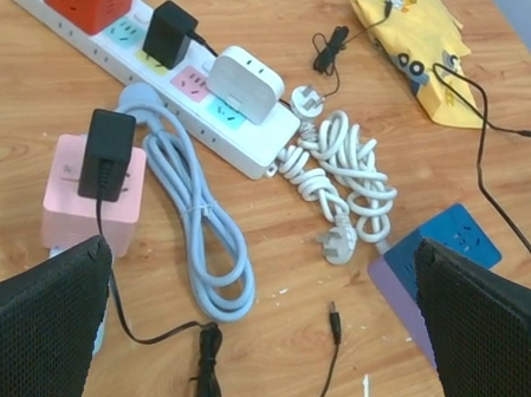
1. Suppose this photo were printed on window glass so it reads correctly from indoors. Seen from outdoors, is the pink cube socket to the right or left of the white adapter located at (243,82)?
right
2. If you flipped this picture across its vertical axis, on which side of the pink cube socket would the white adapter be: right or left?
left
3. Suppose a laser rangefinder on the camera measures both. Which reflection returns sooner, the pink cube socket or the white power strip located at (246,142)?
the pink cube socket
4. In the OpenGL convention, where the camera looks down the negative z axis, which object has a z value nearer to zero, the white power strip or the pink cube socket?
the pink cube socket
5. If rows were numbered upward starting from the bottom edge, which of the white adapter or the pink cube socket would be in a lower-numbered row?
the pink cube socket
